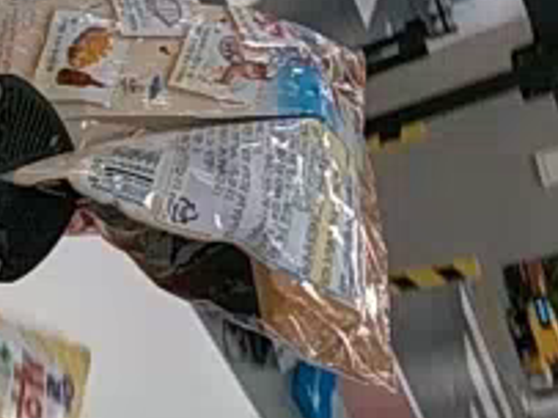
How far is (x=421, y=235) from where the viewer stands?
2332 millimetres

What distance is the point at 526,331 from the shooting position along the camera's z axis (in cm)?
953.7

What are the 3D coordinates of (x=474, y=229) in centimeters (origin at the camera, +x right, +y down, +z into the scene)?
(72.6, 7.4, 227.3)

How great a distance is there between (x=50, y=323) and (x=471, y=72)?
6.957 feet

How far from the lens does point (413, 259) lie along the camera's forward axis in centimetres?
239.0

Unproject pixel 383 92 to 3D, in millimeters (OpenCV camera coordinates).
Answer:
(435, -494, 2507)

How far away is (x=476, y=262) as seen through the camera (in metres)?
2.336

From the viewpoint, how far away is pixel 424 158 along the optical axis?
2.168 meters

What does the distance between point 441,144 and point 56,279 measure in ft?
6.044

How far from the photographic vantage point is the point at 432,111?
1306 millimetres

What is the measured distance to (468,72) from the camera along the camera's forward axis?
2.285 m

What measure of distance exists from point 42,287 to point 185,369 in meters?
0.195

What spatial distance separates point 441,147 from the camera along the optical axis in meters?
2.135

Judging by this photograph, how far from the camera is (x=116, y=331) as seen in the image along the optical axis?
52.5cm

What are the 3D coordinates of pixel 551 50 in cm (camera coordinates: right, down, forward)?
(56.6, -33.2, 124.8)
